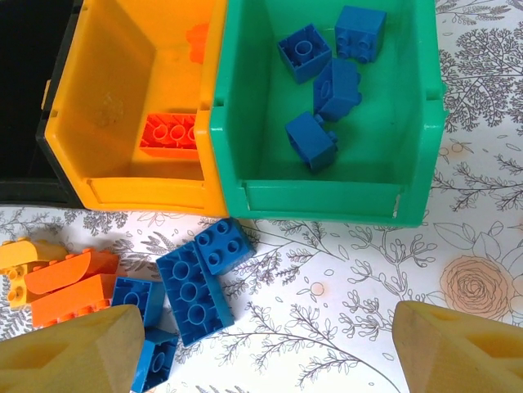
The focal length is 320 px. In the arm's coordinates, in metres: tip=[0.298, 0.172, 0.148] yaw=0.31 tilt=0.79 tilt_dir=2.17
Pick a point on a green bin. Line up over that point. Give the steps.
Green bin: at (327, 201)
Where the gripper would land: (319, 306)
Error right in the image ≈ 0.012 m
Error up in the image ≈ 0.061 m
Image right, in the arm's axes = (cos(yaw), sin(yaw)) = (cos(0.31), sin(0.31)) = (0.952, 0.305)
Image up, in the arm's axes = (-sin(yaw), cos(yaw)) = (-0.305, 0.952)
Move = error right · image right + error up · image up = 0.012 · (0.952, 0.305) + 0.061 · (-0.305, 0.952) = (-0.007, 0.062) m
New position = tip + move = (0.298, 0.172) + (-0.007, 0.062) = (0.291, 0.234) m
Distance to move = √((-0.007)² + 0.062²) = 0.062 m
Lined up already (within 0.02 m)? 0.062 ≥ 0.02, so no
